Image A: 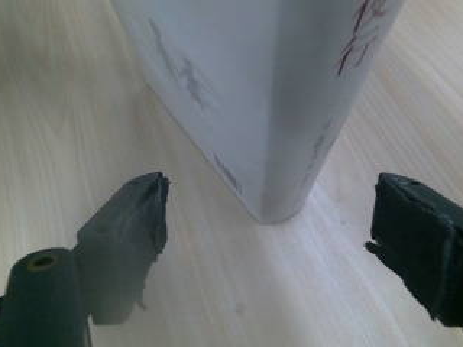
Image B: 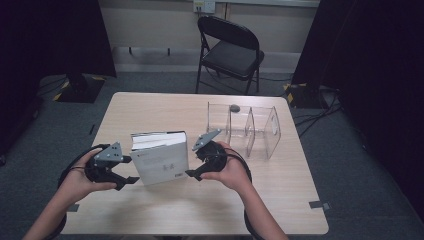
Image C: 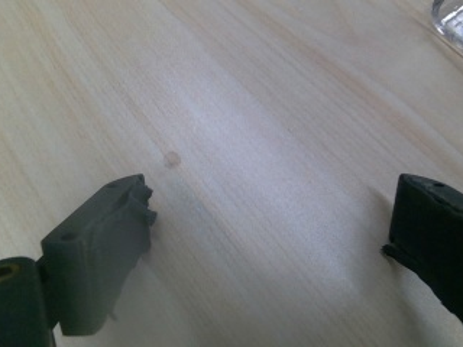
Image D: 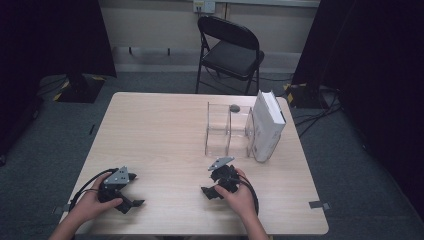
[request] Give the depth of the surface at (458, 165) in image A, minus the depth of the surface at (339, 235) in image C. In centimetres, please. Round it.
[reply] 11
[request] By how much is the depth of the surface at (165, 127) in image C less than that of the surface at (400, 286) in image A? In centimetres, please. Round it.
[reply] 7
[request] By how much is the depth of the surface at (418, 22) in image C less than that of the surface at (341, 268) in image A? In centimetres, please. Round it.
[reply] 6
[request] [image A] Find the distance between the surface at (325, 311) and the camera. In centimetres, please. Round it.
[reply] 18
